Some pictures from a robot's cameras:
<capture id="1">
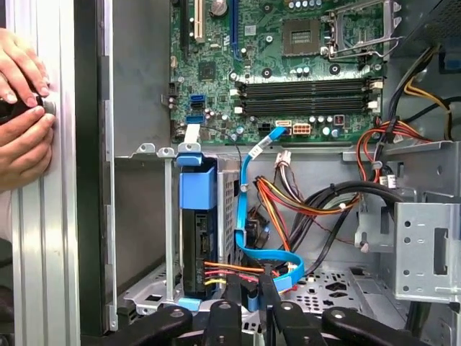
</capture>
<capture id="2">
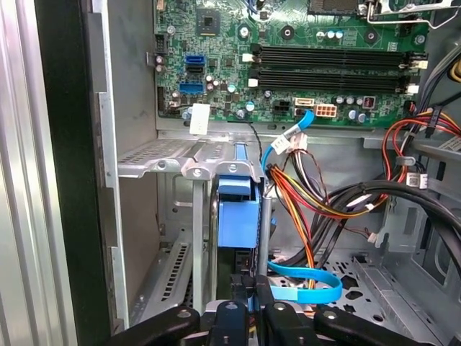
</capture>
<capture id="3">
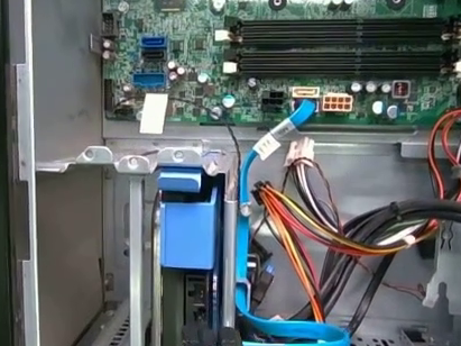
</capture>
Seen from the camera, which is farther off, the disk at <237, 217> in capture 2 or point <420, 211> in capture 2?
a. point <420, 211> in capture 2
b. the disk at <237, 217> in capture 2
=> a
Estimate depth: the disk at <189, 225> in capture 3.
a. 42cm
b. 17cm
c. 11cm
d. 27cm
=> b
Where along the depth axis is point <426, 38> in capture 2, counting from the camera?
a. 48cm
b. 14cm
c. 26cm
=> c
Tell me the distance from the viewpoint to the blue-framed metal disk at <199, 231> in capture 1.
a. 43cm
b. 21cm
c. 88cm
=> b
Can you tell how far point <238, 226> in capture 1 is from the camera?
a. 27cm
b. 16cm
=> a
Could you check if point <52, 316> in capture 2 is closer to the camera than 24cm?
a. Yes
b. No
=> a
